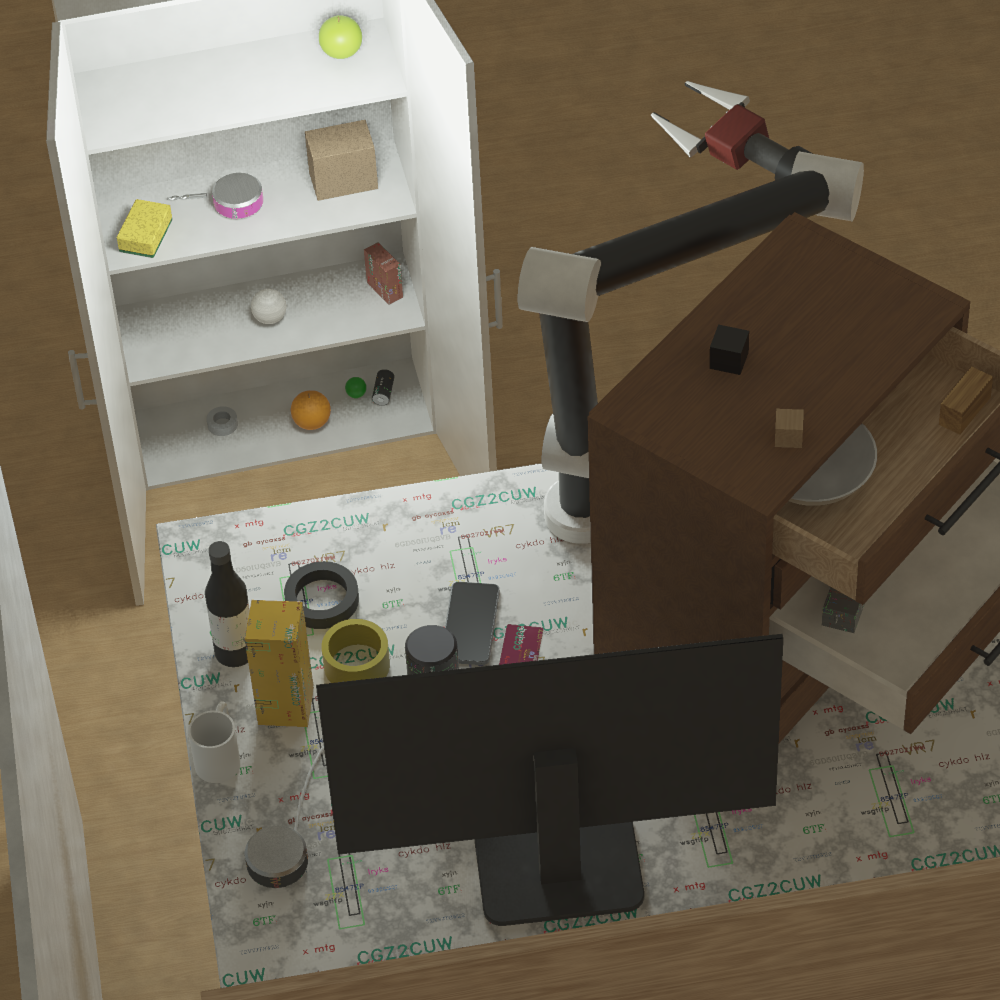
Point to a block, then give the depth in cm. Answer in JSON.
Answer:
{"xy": [965, 400], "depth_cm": 439.8}

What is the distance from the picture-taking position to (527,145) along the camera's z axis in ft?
21.34

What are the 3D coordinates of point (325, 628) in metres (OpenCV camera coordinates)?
(-0.254, 0.187, 4.795)

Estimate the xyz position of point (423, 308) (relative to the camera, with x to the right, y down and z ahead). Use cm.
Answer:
(-13.4, -33.5, 577.2)

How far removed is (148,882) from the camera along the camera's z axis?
5401 mm

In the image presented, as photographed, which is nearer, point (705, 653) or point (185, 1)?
point (705, 653)

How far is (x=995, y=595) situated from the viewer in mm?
4396

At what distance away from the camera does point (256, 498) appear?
5.93 meters

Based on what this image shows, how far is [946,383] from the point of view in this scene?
14.693 ft

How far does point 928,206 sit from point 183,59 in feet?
5.35

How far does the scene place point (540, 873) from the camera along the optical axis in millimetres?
4467

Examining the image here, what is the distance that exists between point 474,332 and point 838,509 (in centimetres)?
129.0

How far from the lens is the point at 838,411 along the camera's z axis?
4317mm

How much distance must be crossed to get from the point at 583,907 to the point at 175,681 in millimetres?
1408

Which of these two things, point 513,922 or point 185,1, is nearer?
point 513,922

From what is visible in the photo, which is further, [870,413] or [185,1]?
[185,1]

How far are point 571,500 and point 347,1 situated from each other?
1088 millimetres

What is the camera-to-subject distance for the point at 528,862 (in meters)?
4.51
